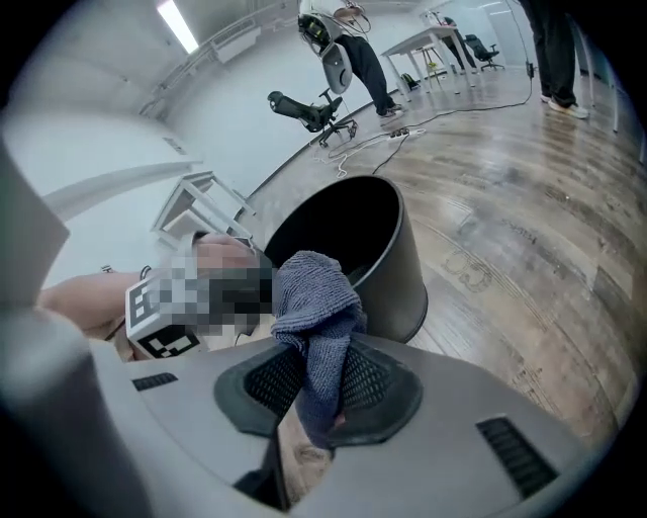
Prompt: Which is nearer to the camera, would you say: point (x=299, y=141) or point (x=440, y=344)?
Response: point (x=440, y=344)

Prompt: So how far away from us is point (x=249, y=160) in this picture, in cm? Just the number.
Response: 286

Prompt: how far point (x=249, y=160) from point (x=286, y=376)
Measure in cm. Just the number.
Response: 388

